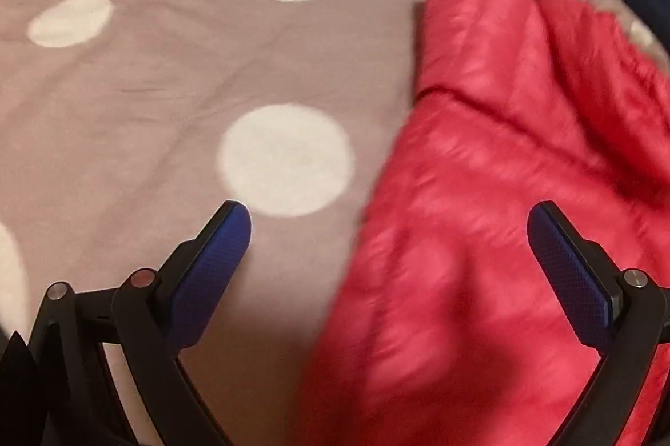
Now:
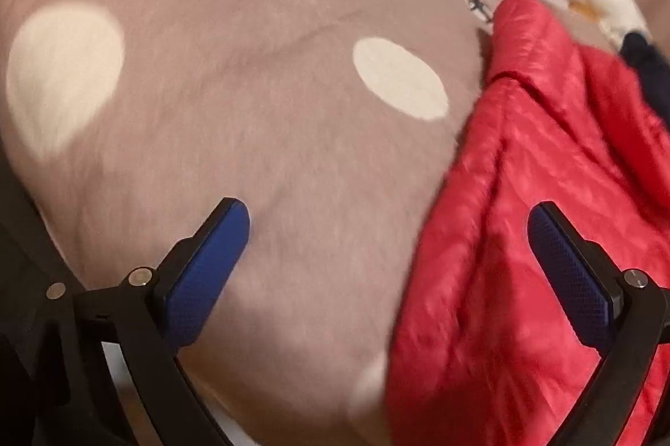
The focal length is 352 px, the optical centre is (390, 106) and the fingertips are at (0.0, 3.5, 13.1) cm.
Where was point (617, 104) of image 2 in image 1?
[589, 78]
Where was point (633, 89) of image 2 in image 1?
[608, 47]
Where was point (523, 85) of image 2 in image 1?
[458, 98]
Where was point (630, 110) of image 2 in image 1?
[606, 80]
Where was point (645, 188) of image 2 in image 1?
[635, 170]
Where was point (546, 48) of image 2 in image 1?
[486, 31]
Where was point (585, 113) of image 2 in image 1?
[550, 96]
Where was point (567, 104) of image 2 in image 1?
[520, 102]
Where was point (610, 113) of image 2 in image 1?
[581, 90]
